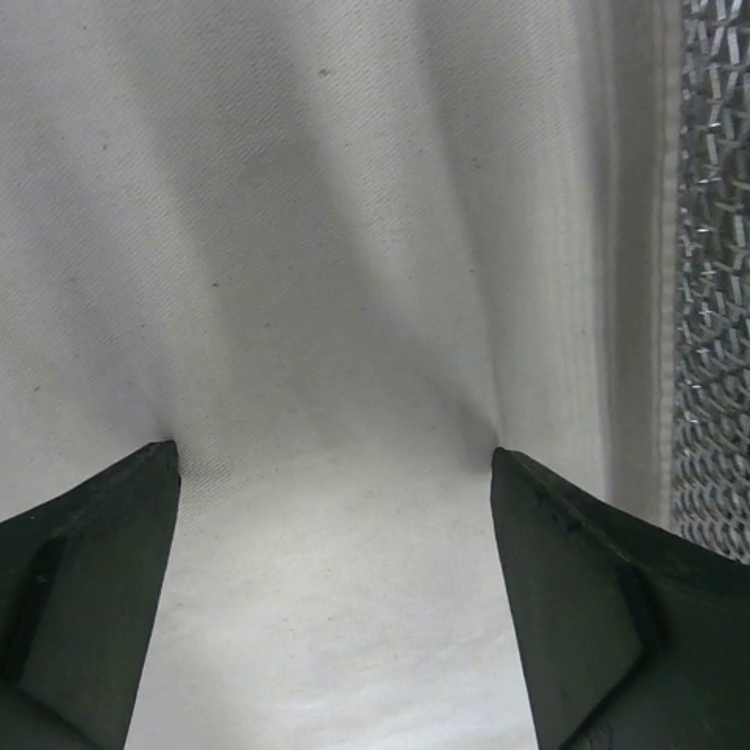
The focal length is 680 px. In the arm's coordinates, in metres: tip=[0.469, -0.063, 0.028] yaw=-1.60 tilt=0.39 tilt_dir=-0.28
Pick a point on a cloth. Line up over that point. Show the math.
Cloth: at (83, 227)
Spot straight below the gripper: (330, 448)
Offset right in the picture: about -0.045 m
Offset up in the picture: about 0.053 m
Picture right, in the arm's axes = (cos(yaw), sin(yaw)) = (cos(-1.60), sin(-1.60)) = (-0.029, -1.000)
Picture up, in the arm's axes = (-sin(yaw), cos(yaw)) = (1.000, -0.029)
Move = offset right * picture right + offset up * picture up = -0.045 * (-0.029, -1.000) + 0.053 * (1.000, -0.029) = (0.054, 0.043) m
Goal = tip + move = (0.469, -0.063) + (0.054, 0.043) = (0.523, -0.020) m
Distance to move = sqrt(0.054^2 + 0.043^2) = 0.069 m
Already lined up (within 0.02 m)? 0.069 >= 0.02, so no
